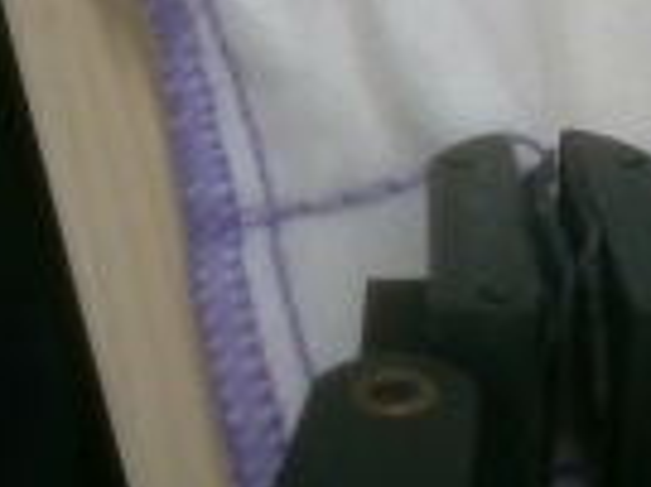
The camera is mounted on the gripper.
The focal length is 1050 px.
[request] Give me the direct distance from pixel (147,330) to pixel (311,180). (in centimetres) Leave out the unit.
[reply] 2.5
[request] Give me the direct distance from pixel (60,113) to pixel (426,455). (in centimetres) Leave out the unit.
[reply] 9.2
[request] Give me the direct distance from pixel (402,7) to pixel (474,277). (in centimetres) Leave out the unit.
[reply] 5.7
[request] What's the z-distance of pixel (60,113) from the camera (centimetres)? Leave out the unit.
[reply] 14.0
